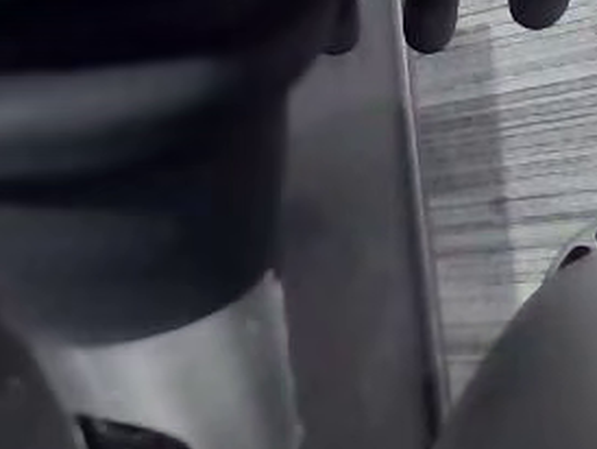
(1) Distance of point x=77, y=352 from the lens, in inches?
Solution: 2.5 in
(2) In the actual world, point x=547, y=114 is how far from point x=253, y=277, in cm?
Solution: 56.4 cm
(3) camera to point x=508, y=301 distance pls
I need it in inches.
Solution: 23.6 in
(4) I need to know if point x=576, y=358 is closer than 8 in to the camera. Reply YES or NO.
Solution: YES
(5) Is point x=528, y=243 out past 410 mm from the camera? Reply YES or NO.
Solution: YES
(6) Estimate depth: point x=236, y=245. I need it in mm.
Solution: 63 mm
